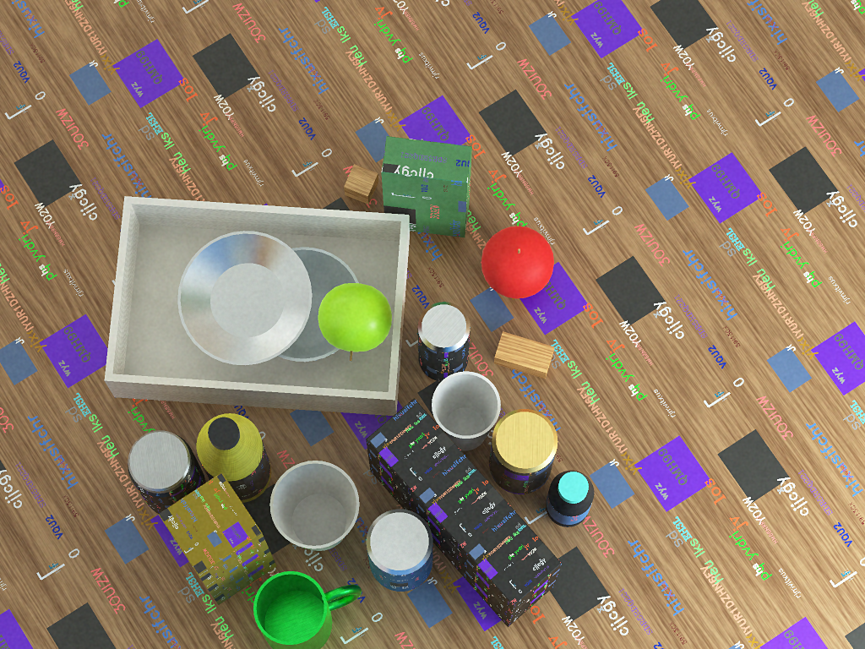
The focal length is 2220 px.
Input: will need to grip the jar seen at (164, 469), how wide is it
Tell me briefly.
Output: Side to side, the width of the jar seen at (164, 469) is about 0.07 meters.
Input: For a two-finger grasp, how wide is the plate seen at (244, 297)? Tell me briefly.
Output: The width across the plate seen at (244, 297) works out to 0.14 meters.
